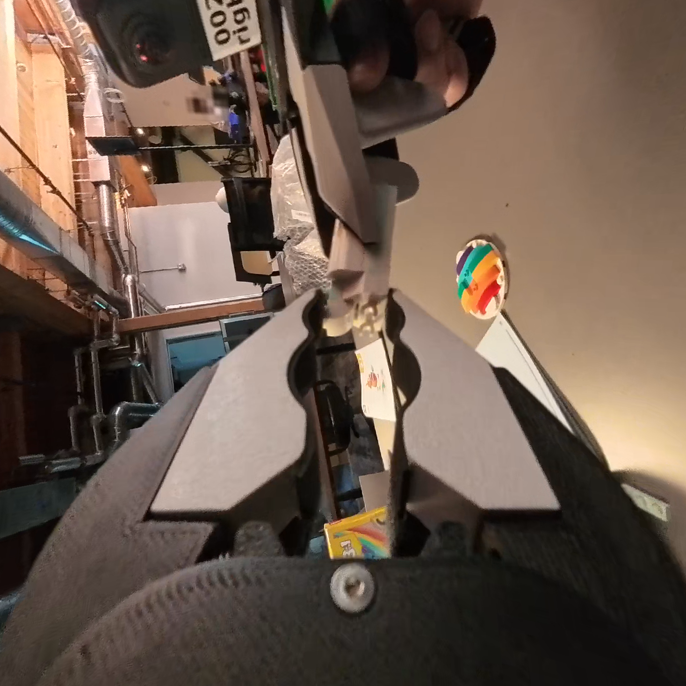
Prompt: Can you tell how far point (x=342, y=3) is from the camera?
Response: Looks like 14.2 centimetres.

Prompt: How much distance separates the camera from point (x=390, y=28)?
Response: It's roughly 14.2 centimetres from the lens.

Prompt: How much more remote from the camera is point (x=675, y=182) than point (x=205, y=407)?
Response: Point (x=675, y=182) is farther by 7.0 centimetres.

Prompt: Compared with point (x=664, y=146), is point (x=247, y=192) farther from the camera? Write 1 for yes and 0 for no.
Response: 1

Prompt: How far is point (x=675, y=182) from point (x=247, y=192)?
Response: roughly 223.6 centimetres

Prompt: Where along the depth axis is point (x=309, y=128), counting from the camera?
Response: Maybe 13.8 centimetres.

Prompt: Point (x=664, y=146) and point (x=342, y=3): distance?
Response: ~14.8 centimetres

